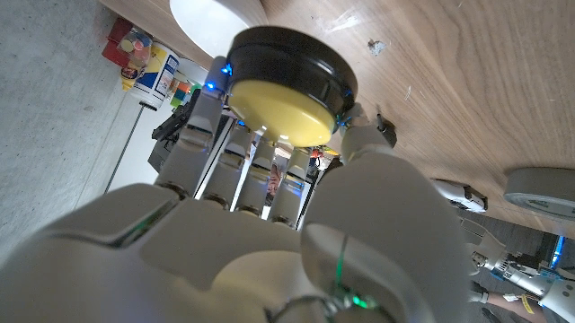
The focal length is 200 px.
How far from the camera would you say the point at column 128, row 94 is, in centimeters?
I'd estimate 135.8 cm.

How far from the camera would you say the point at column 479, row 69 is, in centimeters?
I'd estimate 23.2 cm.

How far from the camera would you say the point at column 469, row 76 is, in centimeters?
I'd estimate 24.7 cm.

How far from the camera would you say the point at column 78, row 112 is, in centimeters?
I'd estimate 79.3 cm.

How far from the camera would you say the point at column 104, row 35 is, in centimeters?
I'd estimate 71.8 cm.

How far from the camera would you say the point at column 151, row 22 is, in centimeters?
I'd estimate 45.8 cm.

